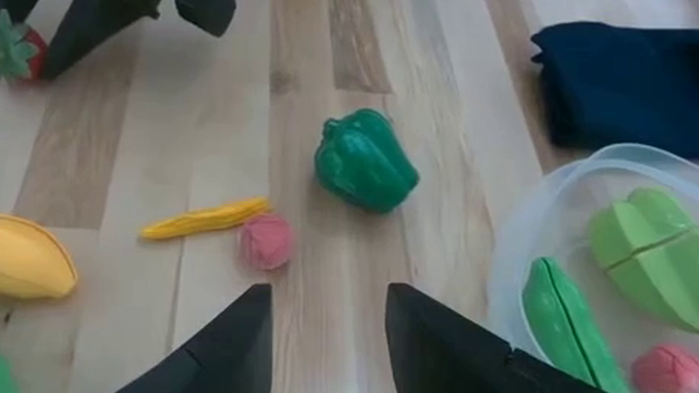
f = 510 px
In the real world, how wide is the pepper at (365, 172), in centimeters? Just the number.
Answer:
4.5
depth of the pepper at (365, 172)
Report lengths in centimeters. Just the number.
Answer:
26.0
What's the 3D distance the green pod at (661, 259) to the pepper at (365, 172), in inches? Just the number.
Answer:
6.1
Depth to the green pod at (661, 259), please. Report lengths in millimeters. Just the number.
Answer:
251
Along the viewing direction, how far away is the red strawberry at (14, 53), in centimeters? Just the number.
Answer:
28.7
